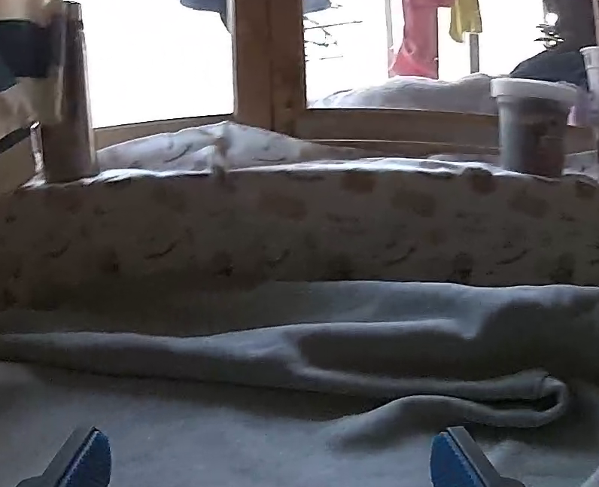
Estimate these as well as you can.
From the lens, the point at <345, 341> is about 29.9 cm away.
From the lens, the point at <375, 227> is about 45.2 cm away.
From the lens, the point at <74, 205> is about 45.5 cm away.
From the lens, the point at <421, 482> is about 20.7 cm away.
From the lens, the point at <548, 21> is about 81.8 cm away.
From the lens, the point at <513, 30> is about 101.0 cm away.
